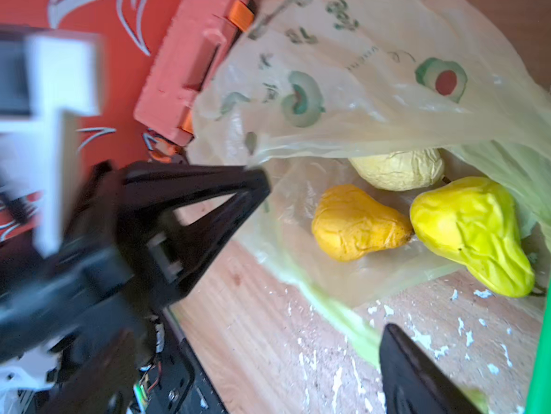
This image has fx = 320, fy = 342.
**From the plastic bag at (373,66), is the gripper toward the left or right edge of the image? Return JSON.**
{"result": "left"}

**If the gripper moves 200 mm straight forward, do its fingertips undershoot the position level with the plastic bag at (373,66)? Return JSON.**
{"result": false}

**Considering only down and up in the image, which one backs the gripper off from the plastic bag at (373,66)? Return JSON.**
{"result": "down"}

